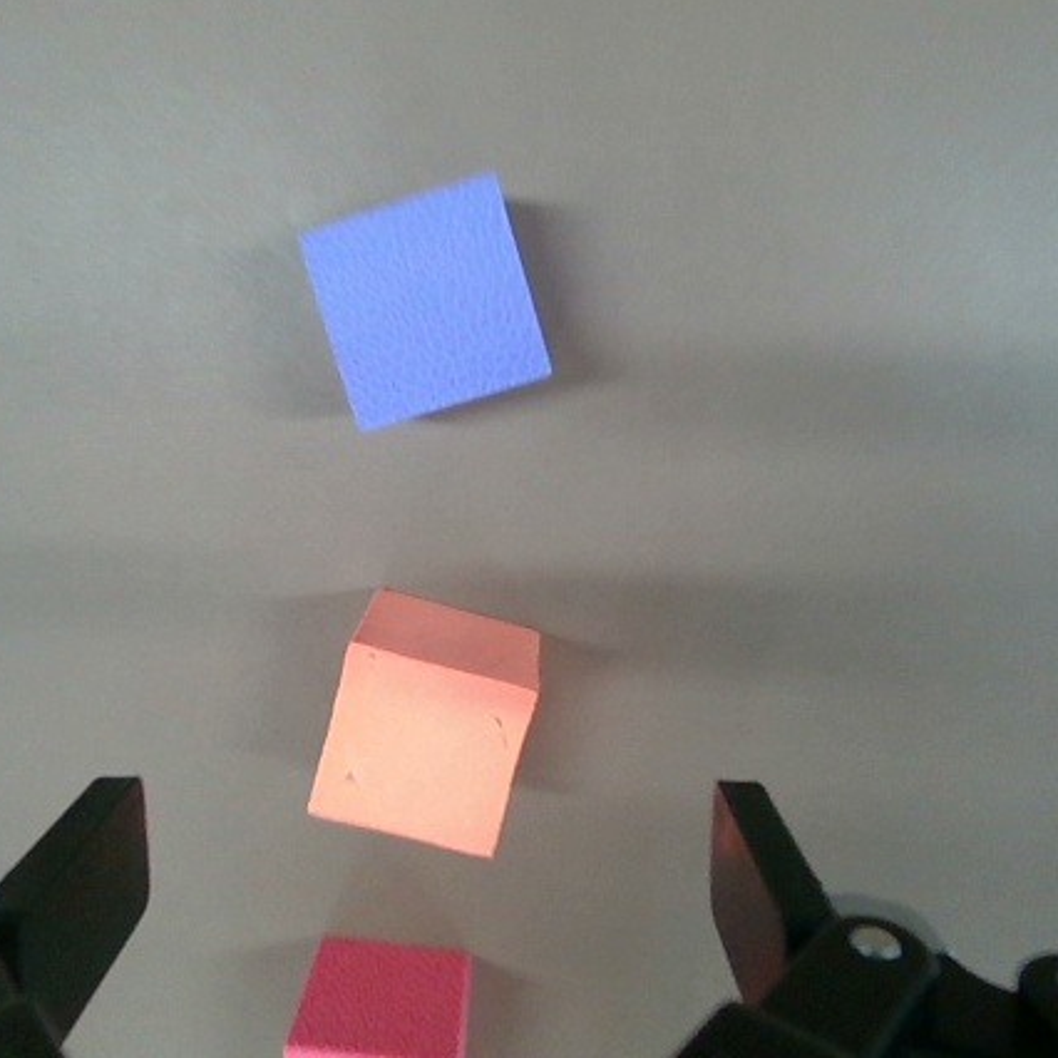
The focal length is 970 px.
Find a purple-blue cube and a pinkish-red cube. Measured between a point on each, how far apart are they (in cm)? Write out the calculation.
Purple-blue cube: at (425, 301), depth ≈ 28.0 cm
Pinkish-red cube: at (381, 999), depth ≈ 35.4 cm
Offset across the image ≈ 24.6 cm
Depth offset = 35.4 - 28.0 = 7.4 cm
Distance = sqrt(offset across the image^2 + depth offset^2) = sqrt(24.6^2 + 7.4^2) = 25.7 cm
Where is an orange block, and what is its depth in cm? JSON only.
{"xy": [425, 726], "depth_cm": 30.1}
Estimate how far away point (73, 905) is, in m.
0.12
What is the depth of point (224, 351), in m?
0.34
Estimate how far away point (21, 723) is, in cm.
37.1
